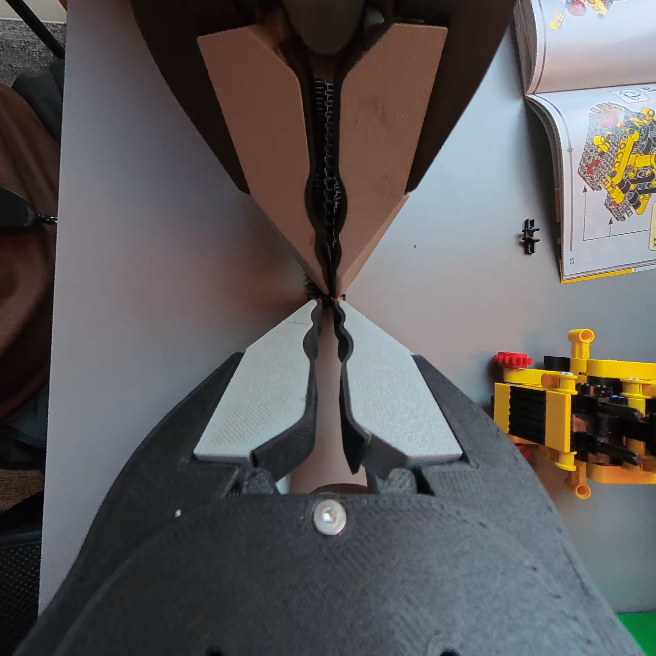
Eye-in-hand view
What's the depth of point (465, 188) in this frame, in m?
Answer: Around 0.167 meters.
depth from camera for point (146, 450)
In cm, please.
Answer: It's about 6.5 centimeters away.
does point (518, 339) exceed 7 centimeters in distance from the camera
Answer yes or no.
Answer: Yes.
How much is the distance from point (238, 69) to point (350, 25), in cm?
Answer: Estimated: 3.9 centimeters.
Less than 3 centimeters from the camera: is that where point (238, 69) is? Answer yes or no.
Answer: No.
